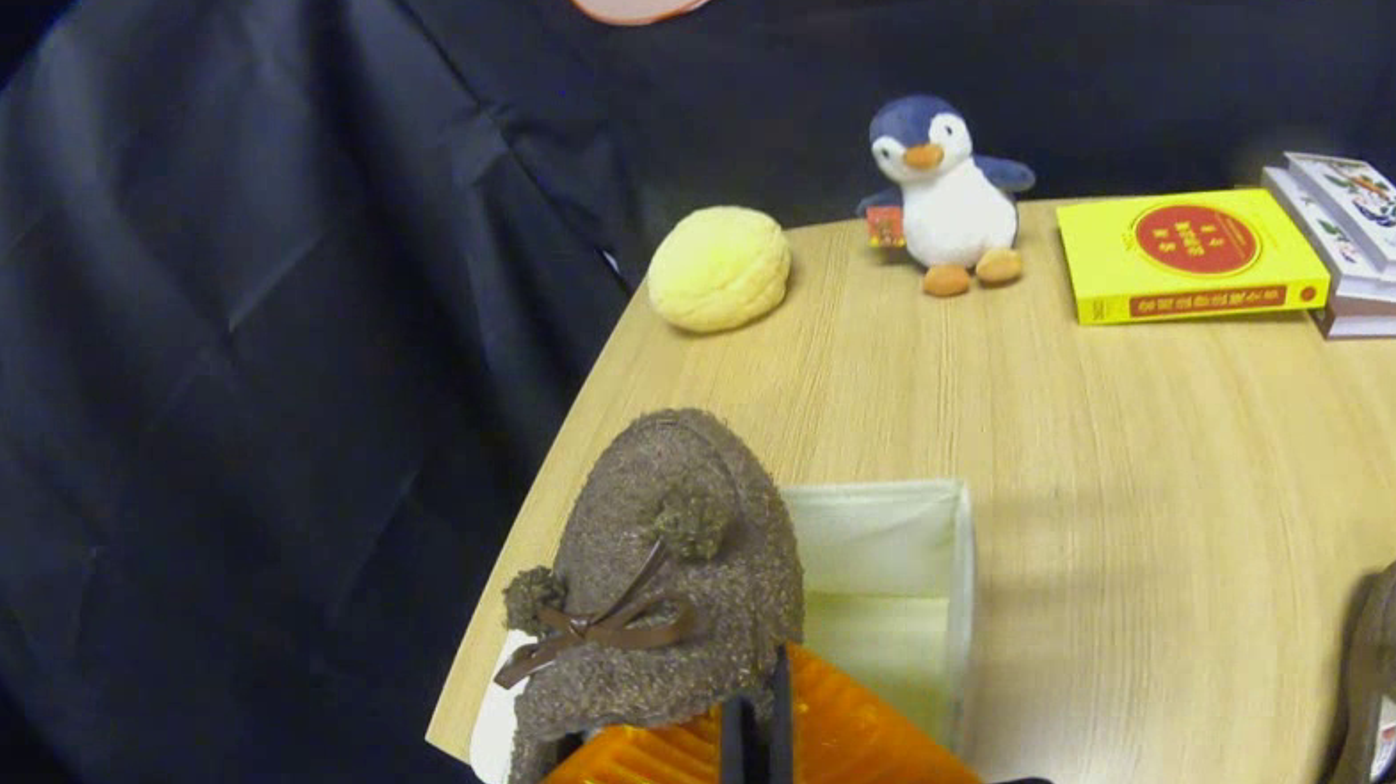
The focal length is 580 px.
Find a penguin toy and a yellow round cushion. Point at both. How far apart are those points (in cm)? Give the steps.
Penguin toy: pixel (945, 192), depth: about 51.6 cm
Yellow round cushion: pixel (717, 267), depth: about 58.1 cm
Gap in the image plane: about 23.8 cm
Depth gap = 58.1 - 51.6 = 6.5 cm
Total distance = sqrt(gap in the image plane^2 + depth gap^2) = sqrt(23.8^2 + 6.5^2) = 24.7 cm
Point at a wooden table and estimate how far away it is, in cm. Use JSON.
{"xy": [1199, 495], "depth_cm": 33.3}
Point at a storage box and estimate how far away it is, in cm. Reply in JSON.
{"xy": [906, 585], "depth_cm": 34.2}
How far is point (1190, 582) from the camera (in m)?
0.298
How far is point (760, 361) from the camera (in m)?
0.603
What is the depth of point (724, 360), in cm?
62.5
